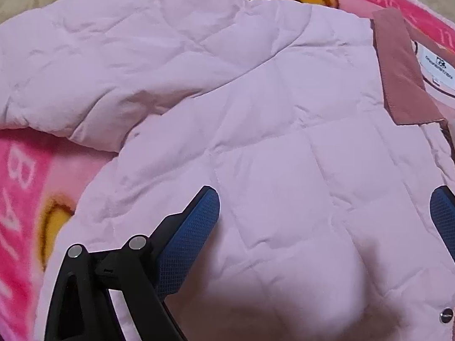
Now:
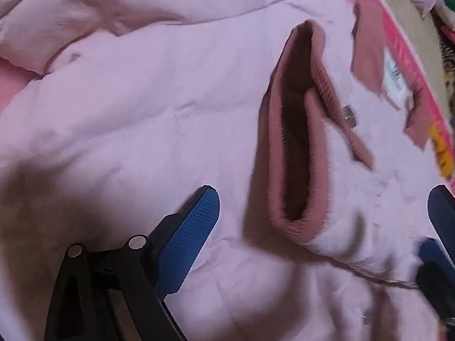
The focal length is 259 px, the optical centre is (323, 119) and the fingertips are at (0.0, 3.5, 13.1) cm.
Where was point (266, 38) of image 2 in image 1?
[279, 80]
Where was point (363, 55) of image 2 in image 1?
[390, 60]
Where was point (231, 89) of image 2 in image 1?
[255, 126]
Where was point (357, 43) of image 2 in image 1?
[380, 51]
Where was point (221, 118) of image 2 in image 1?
[251, 148]
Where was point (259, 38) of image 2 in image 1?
[272, 82]
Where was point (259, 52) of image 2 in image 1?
[275, 93]
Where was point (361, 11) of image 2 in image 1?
[375, 21]
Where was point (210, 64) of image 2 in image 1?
[232, 114]
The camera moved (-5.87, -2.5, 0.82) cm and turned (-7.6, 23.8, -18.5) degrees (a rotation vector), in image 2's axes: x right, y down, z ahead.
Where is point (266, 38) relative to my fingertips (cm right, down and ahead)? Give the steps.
In image 1: (279, 80)
Lens distortion: small
Corrected for the turn = (279, 80) rotated by (7.6, -23.8, 18.5) degrees = (176, 0)
Disparity in x = 176 - 266 = -90 px
Pixels from centre = 176 - 323 = -147 px
Depth = (focal length * move right - pixels from centre * move ahead) / disparity = (259 * (-5.87) - (-147) * 0.82) / (-90) = (-1520.33 - (-120.54)) / (-90) = -1399.79 / (-90) = 15.6 cm
Right of the camera: about -3.6 cm
Down from the camera: about -5.1 cm
From the fingertips = (right, down, depth) - fingertips = (-3.6, -5.1, 15.6) - (0.0, 3.5, 13.1) = (-3.6, -8.6, 2.5) cm
Would closing now pinch that exact spot? no
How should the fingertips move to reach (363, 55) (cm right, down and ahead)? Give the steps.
In image 1: (390, 60)
Lens distortion: small
Corrected for the turn = (390, 60) rotated by (7.6, -23.8, 18.5) degrees = (304, 33)
Disparity in x = 304 - 363 = -59 px
Pixels from centre = 304 - 323 = -19 px
Depth = (focal length * move right - pixels from centre * move ahead) / disparity = (259 * (-5.87) - (-19) * 0.82) / (-59) = (-1520.33 - (-15.58)) / (-59) = -1504.75 / (-59) = 25.5 cm
Right of the camera = (x - centre x) * depth / focal length = (363 - 323) * 25.5 / 259 = 3.9 cm
Down from the camera = (y - centre y) * depth / focal length = (55 - 119) * 25.5 / 259 = -6.3 cm
From the fingertips = (right, down, depth) - fingertips = (3.9, -6.3, 25.5) - (0.0, 3.5, 13.1) = (3.9, -9.8, 12.4) cm
Would closing now pinch that exact spot? no
